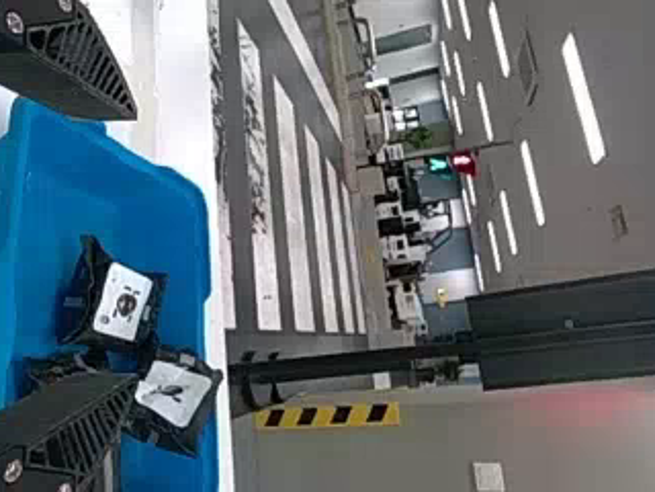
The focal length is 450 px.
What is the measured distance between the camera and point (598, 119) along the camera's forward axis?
13.396ft

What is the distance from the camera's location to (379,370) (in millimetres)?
1682

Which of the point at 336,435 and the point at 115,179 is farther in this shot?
the point at 336,435

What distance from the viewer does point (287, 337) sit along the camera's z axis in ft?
10.616

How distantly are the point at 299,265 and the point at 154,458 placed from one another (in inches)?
133.28

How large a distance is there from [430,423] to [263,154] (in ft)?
6.940

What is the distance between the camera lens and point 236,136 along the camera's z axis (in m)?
2.829

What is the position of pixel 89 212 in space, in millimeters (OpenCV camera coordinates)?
(-229, -32, 410)

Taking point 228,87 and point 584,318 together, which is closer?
point 584,318

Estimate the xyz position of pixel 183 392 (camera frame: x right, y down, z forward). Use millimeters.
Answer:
(-122, 123, 366)

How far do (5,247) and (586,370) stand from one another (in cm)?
175.7

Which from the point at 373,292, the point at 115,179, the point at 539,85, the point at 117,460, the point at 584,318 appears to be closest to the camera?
the point at 117,460

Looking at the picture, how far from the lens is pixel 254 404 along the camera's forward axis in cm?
244.9

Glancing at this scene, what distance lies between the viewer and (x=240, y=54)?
124.21 inches

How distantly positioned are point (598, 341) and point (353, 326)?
4252 mm

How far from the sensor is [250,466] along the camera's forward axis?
2.303 metres

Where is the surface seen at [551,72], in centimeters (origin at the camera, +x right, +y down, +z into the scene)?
(245.0, -190.4, 500.7)

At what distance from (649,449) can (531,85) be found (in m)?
4.741

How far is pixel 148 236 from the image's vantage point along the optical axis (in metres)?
0.467

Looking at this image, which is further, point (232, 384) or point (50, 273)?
point (232, 384)

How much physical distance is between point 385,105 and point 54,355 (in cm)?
850.2

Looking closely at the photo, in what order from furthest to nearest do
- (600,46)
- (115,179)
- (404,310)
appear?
1. (404,310)
2. (600,46)
3. (115,179)

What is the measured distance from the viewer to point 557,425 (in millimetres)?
2118
